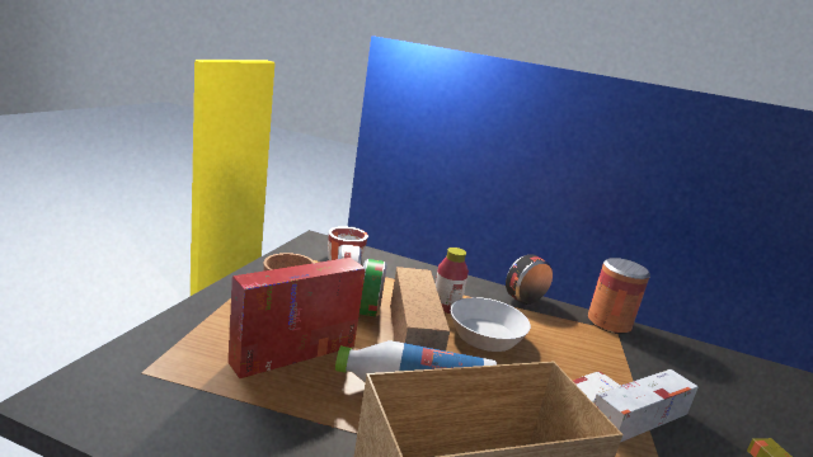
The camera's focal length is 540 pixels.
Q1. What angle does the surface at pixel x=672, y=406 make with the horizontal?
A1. 90 deg

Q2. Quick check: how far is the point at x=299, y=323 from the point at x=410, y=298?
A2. 163 millimeters

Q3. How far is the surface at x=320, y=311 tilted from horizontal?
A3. 90 deg

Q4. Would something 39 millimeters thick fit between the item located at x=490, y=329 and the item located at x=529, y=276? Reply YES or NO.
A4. YES

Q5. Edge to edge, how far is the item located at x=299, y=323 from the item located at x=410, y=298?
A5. 58 millimeters

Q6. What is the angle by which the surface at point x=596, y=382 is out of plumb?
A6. 90 deg

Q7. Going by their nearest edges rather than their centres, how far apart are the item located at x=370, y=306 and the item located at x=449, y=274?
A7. 85 millimeters

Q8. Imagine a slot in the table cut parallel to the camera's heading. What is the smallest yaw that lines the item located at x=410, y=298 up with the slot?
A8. 9 deg

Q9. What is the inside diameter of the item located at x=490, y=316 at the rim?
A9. 118 millimeters

